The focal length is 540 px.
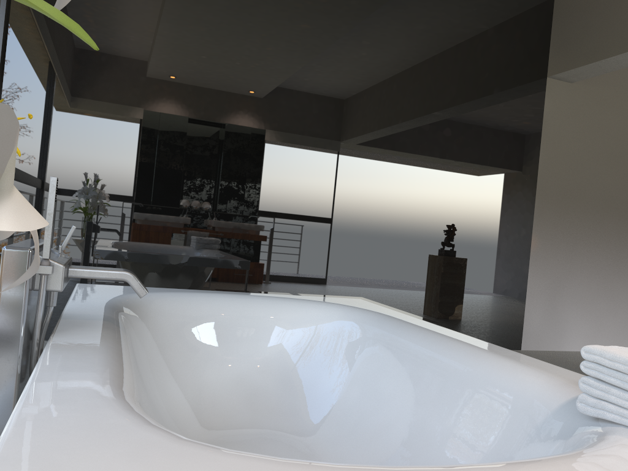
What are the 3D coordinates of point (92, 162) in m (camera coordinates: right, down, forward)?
(-1.38, -0.42, 3.37)

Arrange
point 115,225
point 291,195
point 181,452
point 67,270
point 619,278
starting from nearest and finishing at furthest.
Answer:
point 181,452 → point 67,270 → point 115,225 → point 291,195 → point 619,278

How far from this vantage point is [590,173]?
4.79 metres

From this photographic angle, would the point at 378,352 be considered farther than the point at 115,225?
No

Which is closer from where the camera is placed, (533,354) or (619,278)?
(533,354)

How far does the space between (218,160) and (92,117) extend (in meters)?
0.81

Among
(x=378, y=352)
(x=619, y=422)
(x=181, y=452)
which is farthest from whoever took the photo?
(x=378, y=352)

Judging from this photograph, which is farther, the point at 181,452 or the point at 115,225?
the point at 115,225

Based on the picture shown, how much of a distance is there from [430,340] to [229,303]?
0.91 metres

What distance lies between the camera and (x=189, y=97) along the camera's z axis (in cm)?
357

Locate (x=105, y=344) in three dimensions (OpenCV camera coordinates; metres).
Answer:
(-0.49, 0.27, 1.28)

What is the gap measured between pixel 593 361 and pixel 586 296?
163 inches

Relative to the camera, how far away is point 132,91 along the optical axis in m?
3.44

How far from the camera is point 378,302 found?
4096 mm

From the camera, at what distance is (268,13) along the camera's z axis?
3737 millimetres

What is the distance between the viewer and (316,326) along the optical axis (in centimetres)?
237

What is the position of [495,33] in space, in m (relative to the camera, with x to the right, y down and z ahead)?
(1.47, -1.59, 4.40)

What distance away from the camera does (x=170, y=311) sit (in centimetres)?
219

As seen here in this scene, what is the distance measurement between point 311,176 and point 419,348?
7.22ft

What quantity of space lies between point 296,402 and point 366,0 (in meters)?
3.01

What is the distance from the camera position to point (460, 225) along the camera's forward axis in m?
4.33

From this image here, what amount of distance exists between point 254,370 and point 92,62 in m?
2.24

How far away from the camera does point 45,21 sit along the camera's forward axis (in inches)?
128
